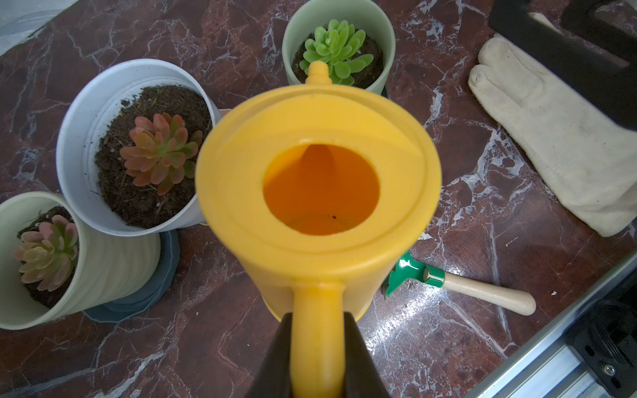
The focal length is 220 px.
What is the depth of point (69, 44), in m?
0.327
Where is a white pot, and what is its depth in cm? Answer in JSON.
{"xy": [96, 105], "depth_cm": 18.6}
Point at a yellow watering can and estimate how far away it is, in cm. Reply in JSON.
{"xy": [275, 159], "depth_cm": 8.5}
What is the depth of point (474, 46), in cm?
29.6
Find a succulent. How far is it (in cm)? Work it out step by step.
Pixel: (158, 165)
Endpoints: (148, 183), (176, 114)
Span in the image = √((176 - 148)² + (183 - 114)²) = 74 px
Actual span ≈ 5.9 cm
Distance from the camera = focal length · actual span / span in the image = 220 · 5.9 / 74 = 17.5 cm
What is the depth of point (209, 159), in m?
0.081
